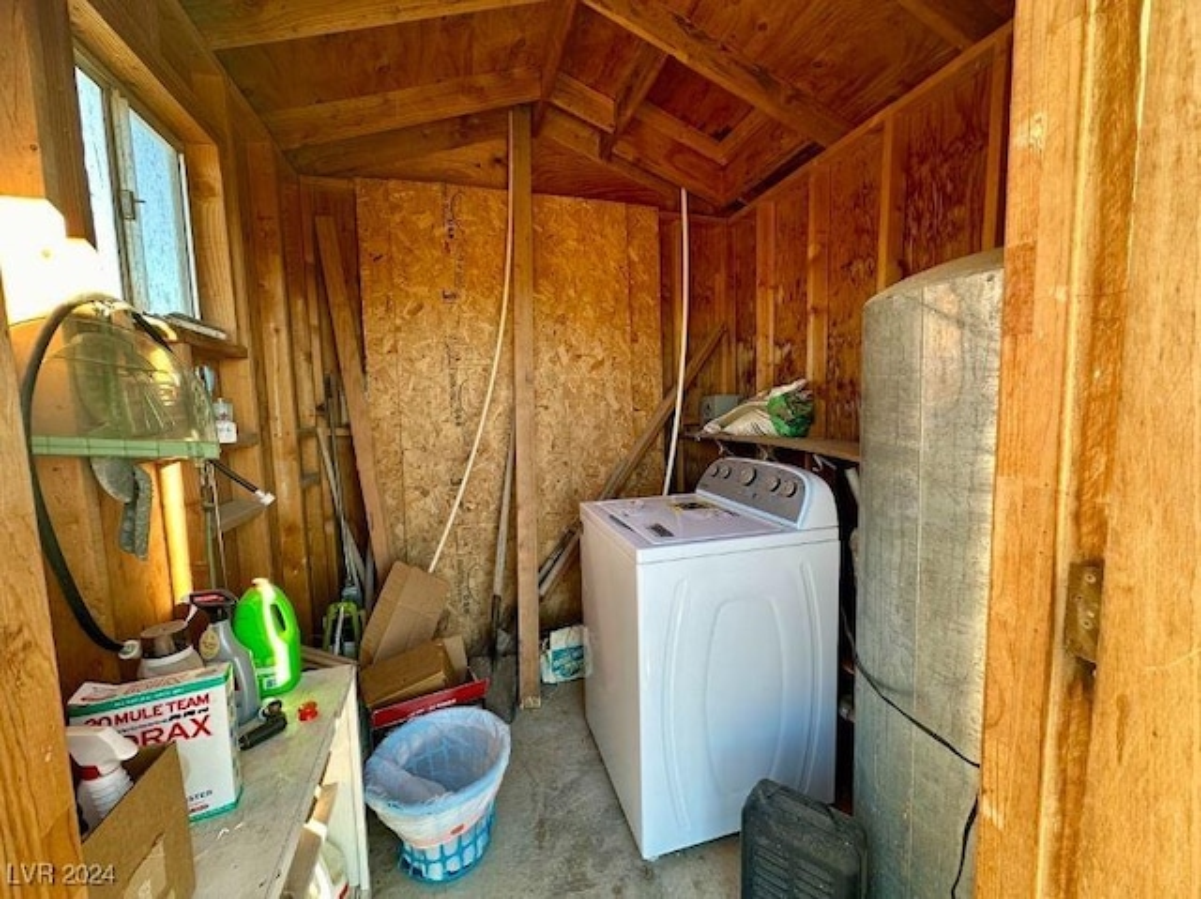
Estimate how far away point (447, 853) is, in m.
1.417
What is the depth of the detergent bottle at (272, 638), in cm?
113.1
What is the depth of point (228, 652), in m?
0.979
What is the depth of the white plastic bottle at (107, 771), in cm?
58.3
